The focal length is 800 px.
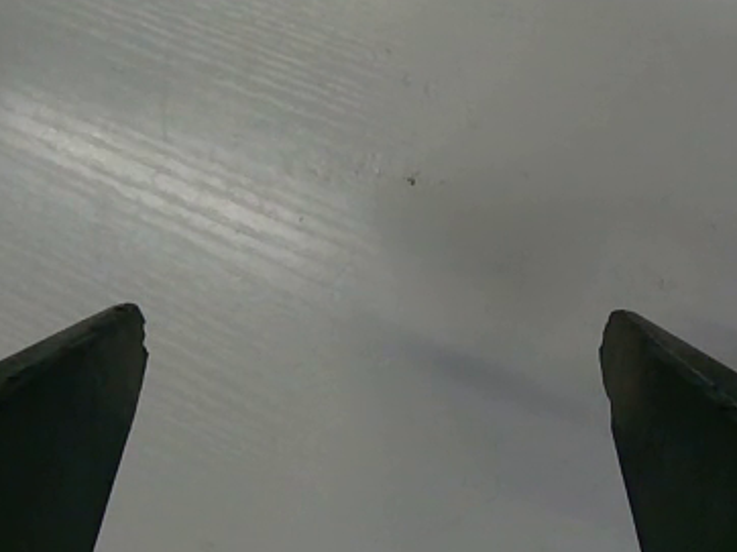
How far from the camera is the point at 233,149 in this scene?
21.8 centimetres

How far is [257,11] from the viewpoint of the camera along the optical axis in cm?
20.8

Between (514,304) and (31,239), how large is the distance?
144mm

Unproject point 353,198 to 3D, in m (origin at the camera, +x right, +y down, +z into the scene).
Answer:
(-0.004, -0.021, 0.213)

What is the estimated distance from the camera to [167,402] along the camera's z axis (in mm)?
242

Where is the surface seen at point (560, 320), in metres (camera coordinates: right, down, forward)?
(0.050, 0.011, 0.205)

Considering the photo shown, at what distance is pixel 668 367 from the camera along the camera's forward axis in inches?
4.39

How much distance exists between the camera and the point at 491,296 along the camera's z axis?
0.21 metres

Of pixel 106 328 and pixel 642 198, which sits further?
pixel 642 198

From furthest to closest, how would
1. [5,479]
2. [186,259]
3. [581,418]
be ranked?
1. [186,259]
2. [581,418]
3. [5,479]

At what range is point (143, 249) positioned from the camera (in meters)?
0.23

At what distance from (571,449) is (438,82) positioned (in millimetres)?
102

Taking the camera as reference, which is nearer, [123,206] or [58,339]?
[58,339]

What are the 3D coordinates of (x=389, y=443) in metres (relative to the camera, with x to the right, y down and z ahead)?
(0.006, 0.046, 0.226)

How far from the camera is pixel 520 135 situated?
197 mm

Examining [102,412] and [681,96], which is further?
[681,96]

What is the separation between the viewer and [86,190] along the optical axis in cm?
23.4

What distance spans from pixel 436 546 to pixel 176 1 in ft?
0.55

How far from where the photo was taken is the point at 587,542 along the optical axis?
0.22m

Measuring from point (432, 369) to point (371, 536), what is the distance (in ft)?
0.18

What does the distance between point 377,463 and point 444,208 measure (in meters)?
0.07

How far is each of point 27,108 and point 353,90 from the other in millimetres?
99

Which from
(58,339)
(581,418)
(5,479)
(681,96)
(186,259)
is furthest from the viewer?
(186,259)
